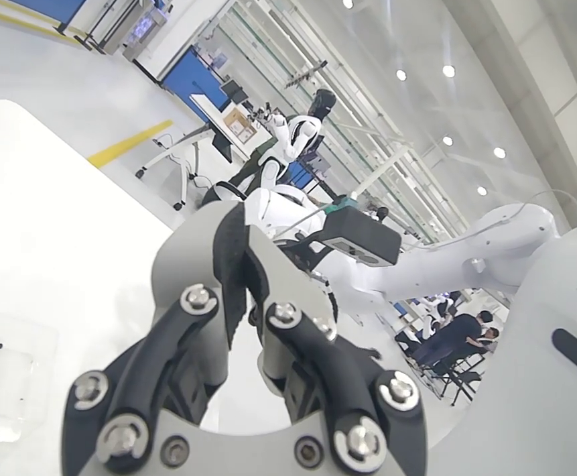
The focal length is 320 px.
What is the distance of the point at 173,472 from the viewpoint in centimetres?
5.5

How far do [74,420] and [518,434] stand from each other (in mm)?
469

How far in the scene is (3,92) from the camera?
175.0 centimetres

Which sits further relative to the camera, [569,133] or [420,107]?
[420,107]

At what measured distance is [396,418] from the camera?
0.072 metres

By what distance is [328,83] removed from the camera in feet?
18.963

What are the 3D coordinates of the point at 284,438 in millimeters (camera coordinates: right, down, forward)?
(-1, 39, 63)

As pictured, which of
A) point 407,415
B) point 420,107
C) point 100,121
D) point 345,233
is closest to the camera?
point 407,415

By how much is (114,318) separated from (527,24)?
17.153ft

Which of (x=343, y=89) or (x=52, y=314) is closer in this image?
(x=52, y=314)

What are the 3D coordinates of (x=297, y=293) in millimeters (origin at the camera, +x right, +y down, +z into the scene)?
(3, 17, 100)

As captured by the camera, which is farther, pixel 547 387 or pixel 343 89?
pixel 343 89

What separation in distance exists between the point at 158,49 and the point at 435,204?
5.519 m

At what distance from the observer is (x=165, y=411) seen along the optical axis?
2.53 inches

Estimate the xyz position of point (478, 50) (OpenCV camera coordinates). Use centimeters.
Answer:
(263.1, -260.4, 459.9)

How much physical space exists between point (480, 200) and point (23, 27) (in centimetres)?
717.7

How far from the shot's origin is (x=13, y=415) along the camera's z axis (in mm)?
244

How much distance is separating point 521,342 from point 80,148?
8.242ft

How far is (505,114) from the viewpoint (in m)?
5.157

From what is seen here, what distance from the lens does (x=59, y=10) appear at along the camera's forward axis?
306.5 cm

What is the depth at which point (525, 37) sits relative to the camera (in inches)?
152.48

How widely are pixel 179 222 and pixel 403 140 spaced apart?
4.936 metres

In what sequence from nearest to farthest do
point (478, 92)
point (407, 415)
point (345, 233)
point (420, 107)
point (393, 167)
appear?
point (407, 415)
point (345, 233)
point (478, 92)
point (420, 107)
point (393, 167)
